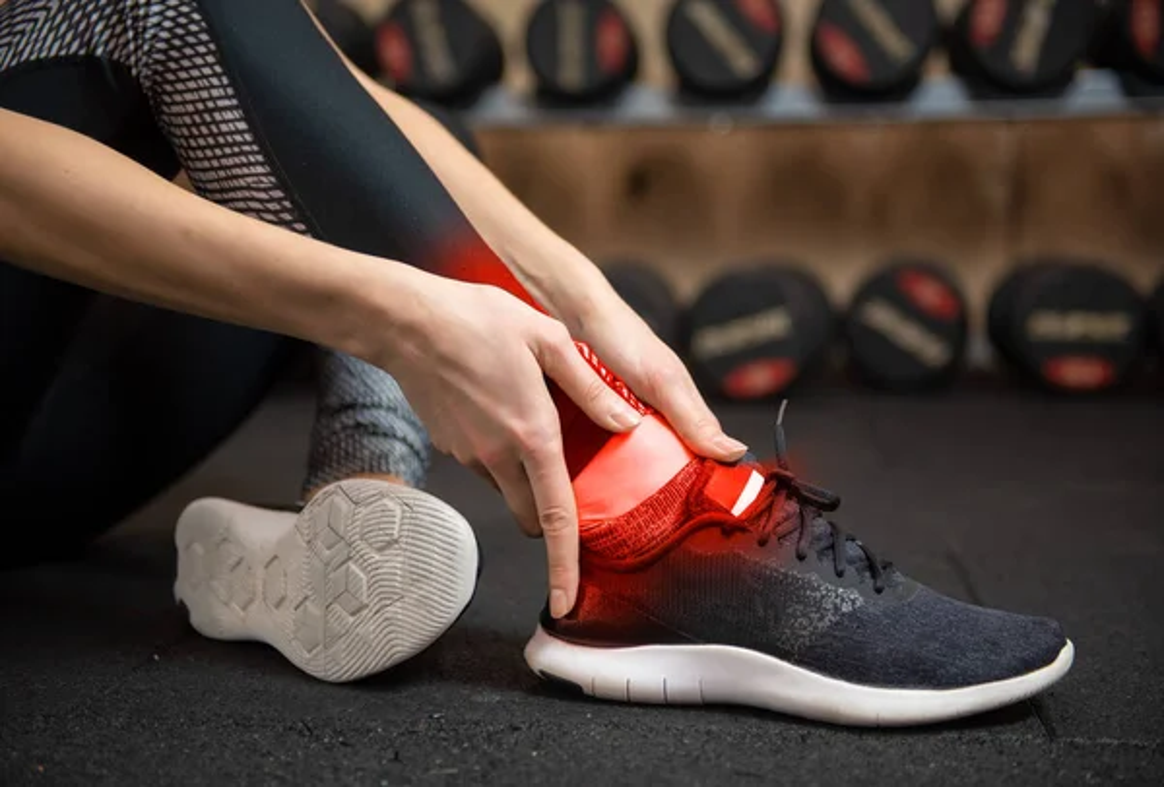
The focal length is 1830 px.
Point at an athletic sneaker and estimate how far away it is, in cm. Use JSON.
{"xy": [778, 613], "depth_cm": 89.5}
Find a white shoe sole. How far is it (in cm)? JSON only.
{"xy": [767, 681], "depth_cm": 89.6}
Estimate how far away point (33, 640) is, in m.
1.027
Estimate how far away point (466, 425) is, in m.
0.867
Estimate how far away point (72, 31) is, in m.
0.924
